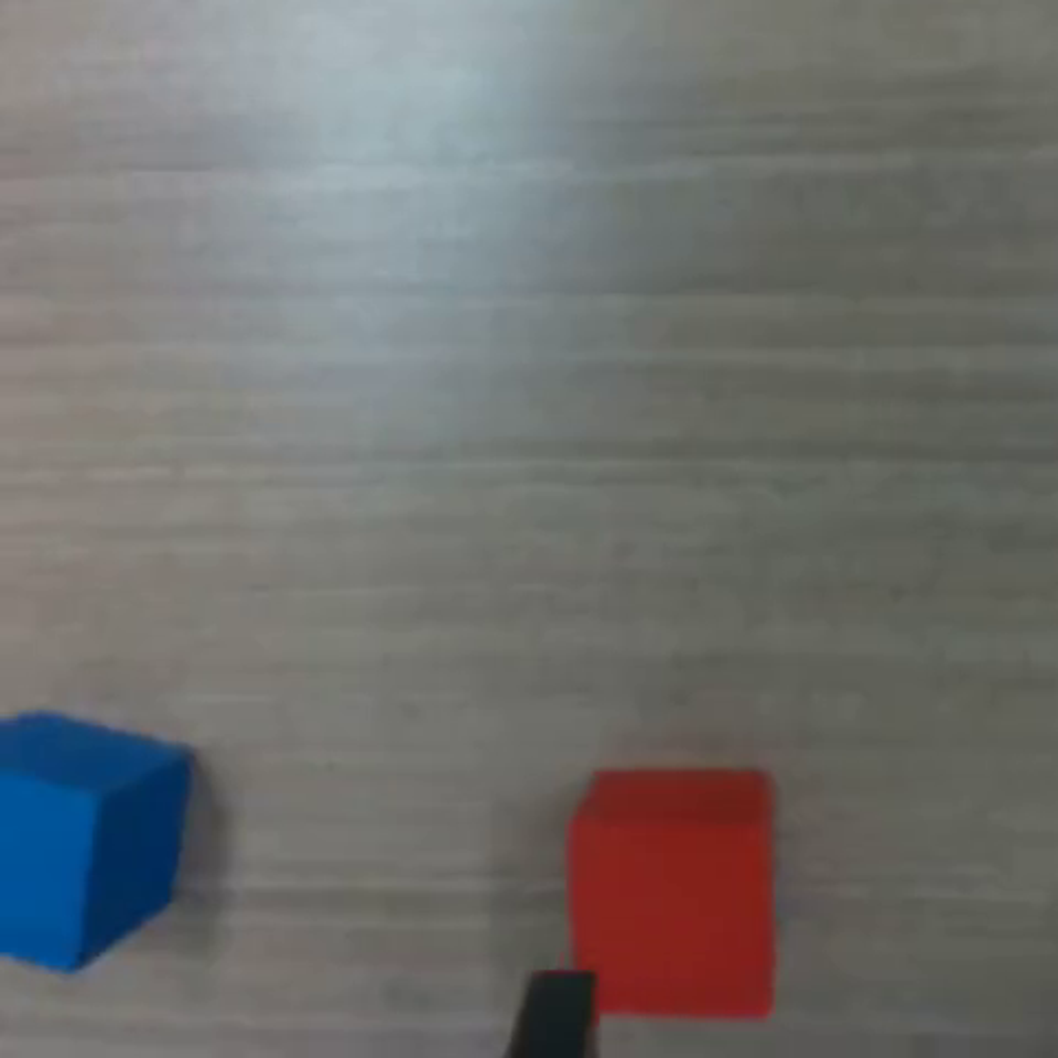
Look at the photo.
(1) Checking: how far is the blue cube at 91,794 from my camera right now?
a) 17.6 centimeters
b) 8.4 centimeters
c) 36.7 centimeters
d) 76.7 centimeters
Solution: a)
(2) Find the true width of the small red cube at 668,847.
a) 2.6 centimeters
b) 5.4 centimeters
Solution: a)
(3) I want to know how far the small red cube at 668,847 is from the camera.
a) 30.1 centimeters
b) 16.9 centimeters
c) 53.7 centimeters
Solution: b)
